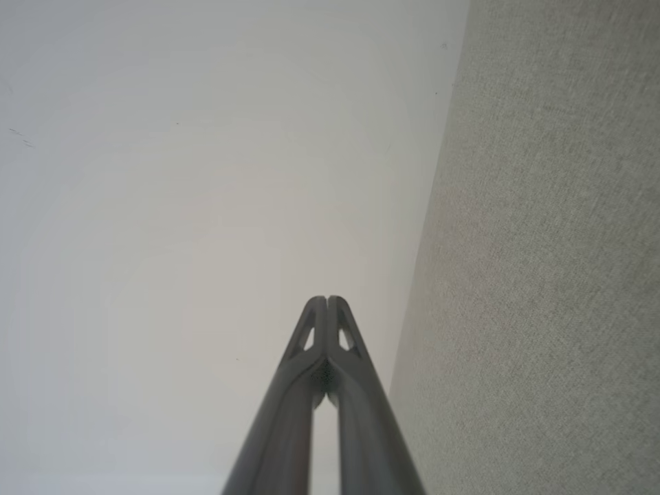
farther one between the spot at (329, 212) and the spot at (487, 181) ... spot at (329, 212)
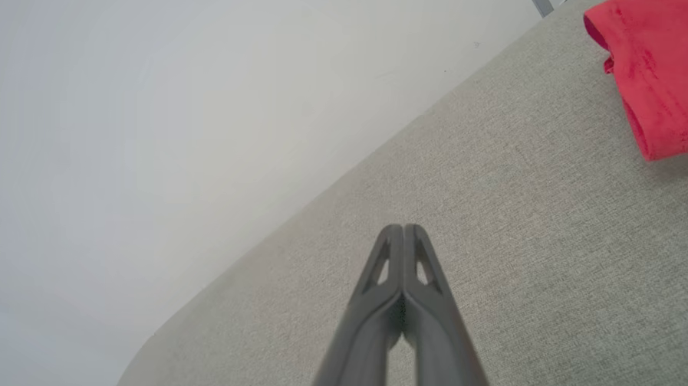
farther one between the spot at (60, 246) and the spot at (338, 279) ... spot at (60, 246)
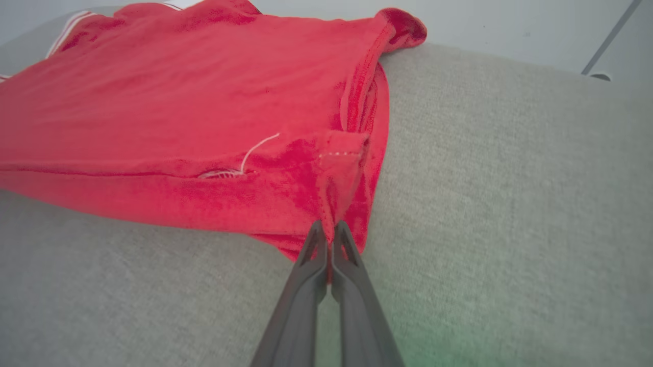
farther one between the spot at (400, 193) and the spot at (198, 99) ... spot at (198, 99)
